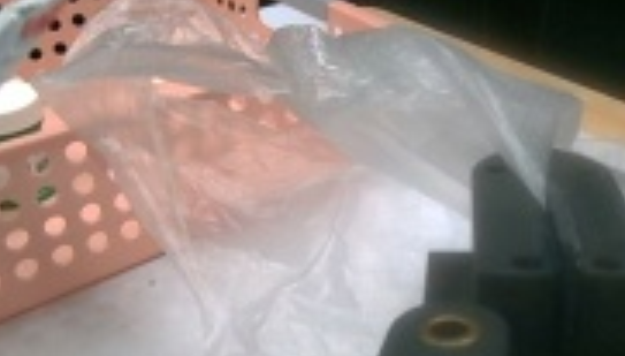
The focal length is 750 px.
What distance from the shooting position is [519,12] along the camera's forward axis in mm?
1572

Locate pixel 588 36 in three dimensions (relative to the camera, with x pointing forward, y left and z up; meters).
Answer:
(1.603, -0.615, 0.320)

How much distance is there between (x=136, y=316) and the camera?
0.342 m

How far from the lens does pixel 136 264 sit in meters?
0.372

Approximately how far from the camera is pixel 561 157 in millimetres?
113

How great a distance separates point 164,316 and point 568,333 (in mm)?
282

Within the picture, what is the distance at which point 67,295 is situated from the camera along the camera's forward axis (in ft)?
1.178

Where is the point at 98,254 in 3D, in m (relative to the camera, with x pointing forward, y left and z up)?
(0.357, 0.091, -0.034)

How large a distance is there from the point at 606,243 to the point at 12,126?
1.170 ft

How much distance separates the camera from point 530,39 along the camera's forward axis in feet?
5.243

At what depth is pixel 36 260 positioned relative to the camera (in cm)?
34.3

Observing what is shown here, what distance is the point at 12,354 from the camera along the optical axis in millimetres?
331

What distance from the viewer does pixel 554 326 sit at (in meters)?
0.079

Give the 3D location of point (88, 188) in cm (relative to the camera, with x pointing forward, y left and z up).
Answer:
(34.0, 9.0, -0.5)
